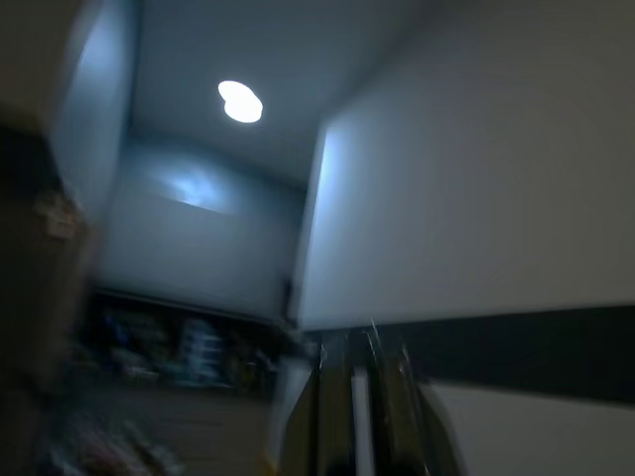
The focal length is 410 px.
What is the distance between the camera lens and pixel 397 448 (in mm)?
74

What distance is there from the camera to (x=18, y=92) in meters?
0.864

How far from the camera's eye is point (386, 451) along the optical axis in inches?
2.93

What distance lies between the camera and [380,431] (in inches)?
3.03

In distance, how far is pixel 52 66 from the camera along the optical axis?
0.888m

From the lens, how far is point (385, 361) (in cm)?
9.4

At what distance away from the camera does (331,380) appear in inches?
3.58

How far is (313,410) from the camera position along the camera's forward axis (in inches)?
3.21
